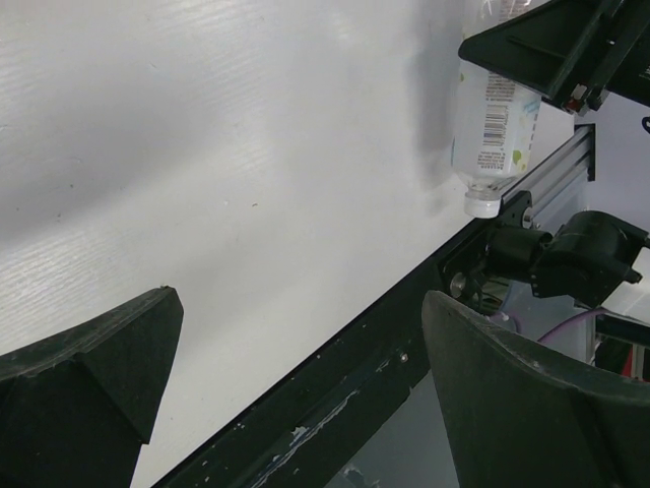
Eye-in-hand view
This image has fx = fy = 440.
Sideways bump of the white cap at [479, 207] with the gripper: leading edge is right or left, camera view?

right

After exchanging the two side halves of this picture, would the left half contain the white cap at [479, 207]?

yes

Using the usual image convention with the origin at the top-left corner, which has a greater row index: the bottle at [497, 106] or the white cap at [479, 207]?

the white cap

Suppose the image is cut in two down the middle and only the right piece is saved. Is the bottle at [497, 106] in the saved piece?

yes

